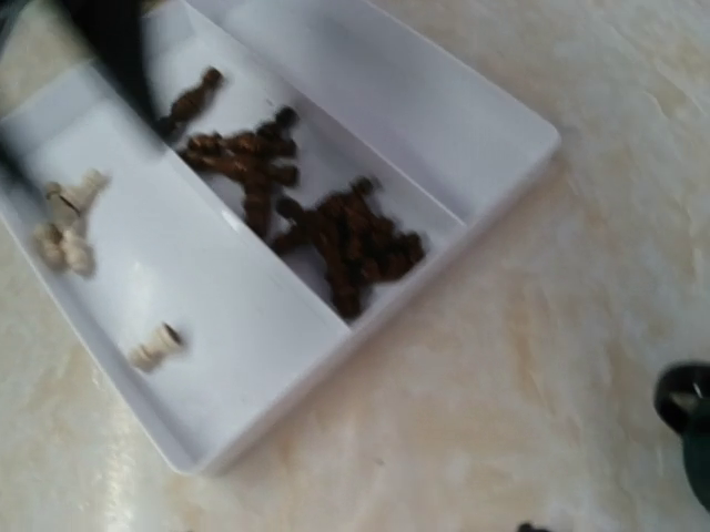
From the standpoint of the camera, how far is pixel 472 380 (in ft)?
0.93

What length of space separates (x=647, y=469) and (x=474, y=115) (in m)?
0.23

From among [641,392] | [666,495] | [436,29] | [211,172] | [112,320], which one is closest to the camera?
[666,495]

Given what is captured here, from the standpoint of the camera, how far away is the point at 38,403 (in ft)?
0.96

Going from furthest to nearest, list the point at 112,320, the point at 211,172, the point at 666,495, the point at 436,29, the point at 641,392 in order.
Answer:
the point at 436,29, the point at 211,172, the point at 112,320, the point at 641,392, the point at 666,495

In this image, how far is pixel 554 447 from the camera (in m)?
0.27

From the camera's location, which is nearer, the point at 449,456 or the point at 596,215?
the point at 449,456

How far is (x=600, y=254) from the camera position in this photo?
0.31 m

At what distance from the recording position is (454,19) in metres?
0.39

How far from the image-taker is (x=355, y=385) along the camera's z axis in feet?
0.94

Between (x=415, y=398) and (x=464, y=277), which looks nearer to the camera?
(x=415, y=398)

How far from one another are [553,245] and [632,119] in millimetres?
117

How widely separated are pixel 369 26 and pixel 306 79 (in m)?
0.06

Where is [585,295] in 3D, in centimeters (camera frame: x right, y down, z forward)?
(13.0, 1.6, 29.9)

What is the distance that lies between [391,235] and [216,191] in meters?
0.11

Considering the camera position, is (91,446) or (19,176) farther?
(19,176)

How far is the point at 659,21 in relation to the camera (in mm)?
383

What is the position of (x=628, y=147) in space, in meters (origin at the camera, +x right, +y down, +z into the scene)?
(0.179, -0.076, 0.337)

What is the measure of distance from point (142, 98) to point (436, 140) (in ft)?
0.68

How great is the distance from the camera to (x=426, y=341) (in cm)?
29.4

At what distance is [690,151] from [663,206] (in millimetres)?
52

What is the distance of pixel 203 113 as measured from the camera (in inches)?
14.26

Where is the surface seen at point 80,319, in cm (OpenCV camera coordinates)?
(-15.6, 3.1, 30.9)
